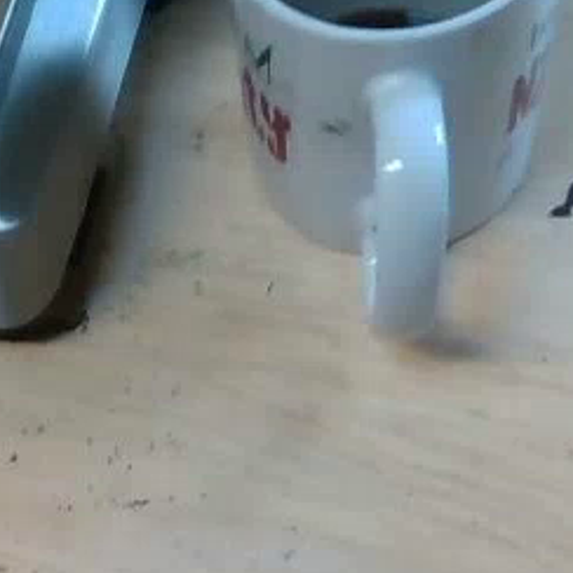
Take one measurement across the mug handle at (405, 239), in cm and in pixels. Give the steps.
True size ≈ 7.1 cm
Edge pixels: (405, 69), (405, 341)
Apparent size = 341 − 69 = 272 px
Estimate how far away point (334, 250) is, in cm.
42.1
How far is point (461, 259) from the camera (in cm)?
41.3
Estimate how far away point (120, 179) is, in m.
0.444
